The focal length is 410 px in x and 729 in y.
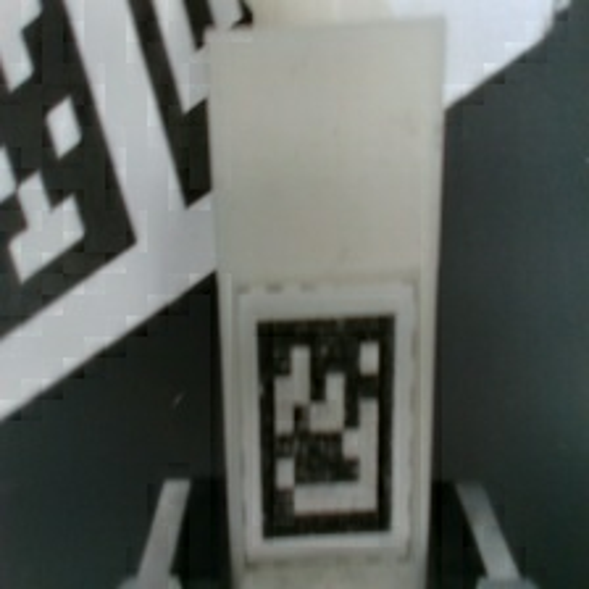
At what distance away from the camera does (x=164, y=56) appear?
0.324 feet

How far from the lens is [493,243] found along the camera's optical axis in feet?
0.352

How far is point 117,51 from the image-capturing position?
3.87 inches

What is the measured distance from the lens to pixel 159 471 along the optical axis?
114 mm

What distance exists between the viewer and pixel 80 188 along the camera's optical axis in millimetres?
103

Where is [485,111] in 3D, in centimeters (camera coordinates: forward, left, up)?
(10.2, -4.6, 2.5)

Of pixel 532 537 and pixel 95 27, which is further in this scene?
pixel 532 537

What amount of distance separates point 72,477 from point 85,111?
0.183 ft

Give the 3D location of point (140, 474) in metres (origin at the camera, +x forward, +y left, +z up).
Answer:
(0.114, 0.043, -0.029)

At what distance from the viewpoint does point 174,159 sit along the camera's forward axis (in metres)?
0.102

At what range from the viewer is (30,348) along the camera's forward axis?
0.355 ft

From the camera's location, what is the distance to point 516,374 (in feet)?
0.370

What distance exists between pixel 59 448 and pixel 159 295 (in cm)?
3.7

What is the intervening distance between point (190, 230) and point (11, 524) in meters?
0.071

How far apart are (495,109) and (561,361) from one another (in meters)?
0.043

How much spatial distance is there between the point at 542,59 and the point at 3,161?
5.19 inches

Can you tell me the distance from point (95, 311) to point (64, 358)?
0.038 ft

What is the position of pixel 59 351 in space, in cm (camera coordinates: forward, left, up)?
(10.8, 6.2, -0.9)

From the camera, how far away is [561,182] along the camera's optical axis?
0.346 ft
